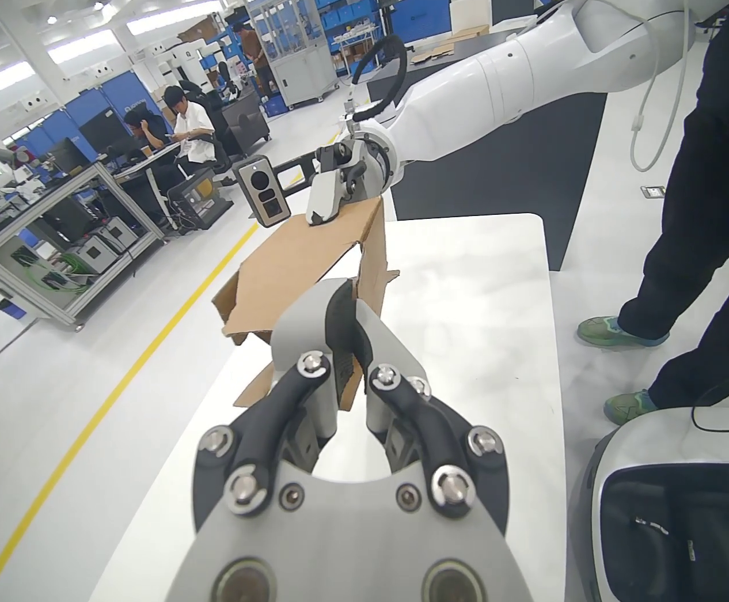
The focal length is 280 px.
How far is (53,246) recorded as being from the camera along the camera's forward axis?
7.260ft

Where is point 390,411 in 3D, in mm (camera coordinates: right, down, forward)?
(7, 32, 79)

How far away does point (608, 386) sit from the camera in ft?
3.123

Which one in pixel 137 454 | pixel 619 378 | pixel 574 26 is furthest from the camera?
pixel 137 454

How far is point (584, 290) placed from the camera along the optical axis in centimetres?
122.1

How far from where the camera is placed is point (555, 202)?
42.54 inches

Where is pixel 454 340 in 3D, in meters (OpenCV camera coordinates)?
(0.151, 0.066, 0.464)

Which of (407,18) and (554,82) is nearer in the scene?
(554,82)

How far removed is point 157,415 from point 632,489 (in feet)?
6.159

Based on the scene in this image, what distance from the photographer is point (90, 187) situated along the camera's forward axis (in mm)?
2386

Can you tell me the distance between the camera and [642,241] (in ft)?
4.237

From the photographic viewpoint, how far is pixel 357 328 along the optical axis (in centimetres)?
11.7

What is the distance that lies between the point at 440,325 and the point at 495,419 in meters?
0.172

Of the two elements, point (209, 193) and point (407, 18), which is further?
point (407, 18)

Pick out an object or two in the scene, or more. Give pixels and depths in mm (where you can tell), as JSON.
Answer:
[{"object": "counter", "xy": [467, 341], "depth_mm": 456}, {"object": "carton", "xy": [306, 268]}]

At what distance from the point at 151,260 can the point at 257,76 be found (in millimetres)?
3838

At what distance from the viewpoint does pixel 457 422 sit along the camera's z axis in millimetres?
78

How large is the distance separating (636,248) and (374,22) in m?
5.542
